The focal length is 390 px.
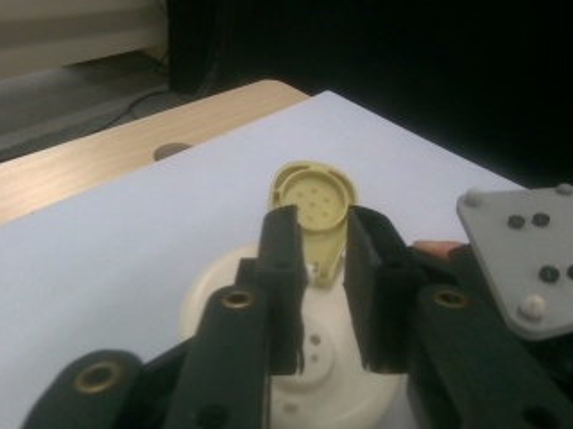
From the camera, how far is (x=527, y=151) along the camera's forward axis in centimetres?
61.2

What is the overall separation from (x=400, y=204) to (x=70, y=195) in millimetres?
306

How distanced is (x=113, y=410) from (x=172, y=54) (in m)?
1.619

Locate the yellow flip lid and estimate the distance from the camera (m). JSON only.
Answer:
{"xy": [314, 199], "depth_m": 0.190}

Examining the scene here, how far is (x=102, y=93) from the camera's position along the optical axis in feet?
5.426

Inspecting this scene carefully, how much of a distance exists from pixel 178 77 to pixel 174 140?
1.220 meters

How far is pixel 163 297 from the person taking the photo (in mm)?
261

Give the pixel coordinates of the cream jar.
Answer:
[312, 351]

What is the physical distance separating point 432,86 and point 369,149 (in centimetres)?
31.9

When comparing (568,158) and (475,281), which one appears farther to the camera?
(568,158)

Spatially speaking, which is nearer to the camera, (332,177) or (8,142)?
(332,177)

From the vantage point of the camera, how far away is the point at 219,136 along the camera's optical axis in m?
0.416

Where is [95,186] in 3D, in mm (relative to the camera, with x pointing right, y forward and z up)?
(-161, 326, 23)

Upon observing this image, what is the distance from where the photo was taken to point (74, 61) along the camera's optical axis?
4.422 feet

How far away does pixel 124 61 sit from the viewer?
6.237ft

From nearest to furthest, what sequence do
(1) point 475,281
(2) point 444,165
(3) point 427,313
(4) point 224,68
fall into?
(3) point 427,313
(1) point 475,281
(2) point 444,165
(4) point 224,68

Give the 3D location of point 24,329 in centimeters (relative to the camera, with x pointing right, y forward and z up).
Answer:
(-15.5, 22.8, -6.9)

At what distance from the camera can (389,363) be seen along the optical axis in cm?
8.0

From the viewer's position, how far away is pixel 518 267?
0.346ft
